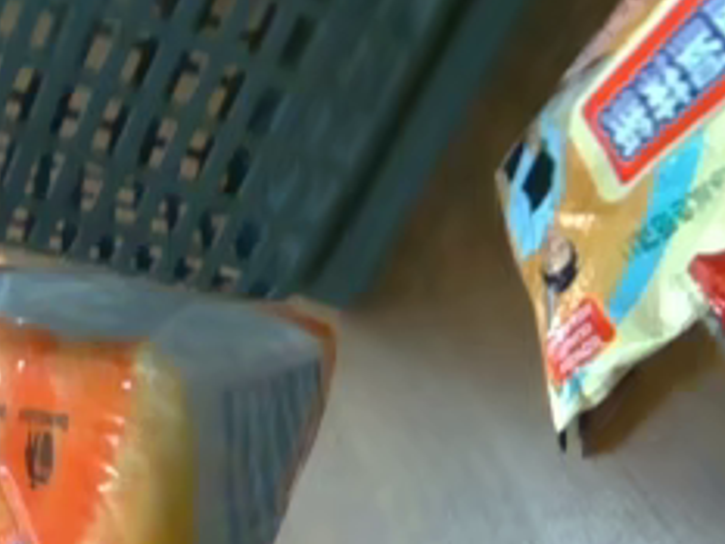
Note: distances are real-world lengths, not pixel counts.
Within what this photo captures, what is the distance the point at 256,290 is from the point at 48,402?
1.580 ft

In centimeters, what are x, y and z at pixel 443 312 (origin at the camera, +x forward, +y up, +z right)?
(49.2, -1.9, 3.5)

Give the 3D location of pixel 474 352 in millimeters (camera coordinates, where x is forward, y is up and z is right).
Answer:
(453, -34, 45)

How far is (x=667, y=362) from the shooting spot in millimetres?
348

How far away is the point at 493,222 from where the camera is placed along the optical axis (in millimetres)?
479

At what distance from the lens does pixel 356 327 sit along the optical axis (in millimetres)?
571

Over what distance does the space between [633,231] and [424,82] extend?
0.21 m

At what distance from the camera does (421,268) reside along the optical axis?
0.53m

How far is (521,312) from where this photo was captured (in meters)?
0.43

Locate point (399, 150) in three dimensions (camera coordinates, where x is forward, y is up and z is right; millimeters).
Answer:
(542, 63, 17)

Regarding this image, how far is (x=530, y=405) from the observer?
40.4 cm

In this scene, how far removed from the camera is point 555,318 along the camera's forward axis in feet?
1.18

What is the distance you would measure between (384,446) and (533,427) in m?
0.11

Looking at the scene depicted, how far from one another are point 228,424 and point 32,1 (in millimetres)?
405

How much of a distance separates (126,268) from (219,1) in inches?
5.85

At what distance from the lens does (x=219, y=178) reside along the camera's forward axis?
0.52m

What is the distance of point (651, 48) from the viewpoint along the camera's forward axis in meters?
0.36

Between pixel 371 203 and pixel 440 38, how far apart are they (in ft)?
0.30
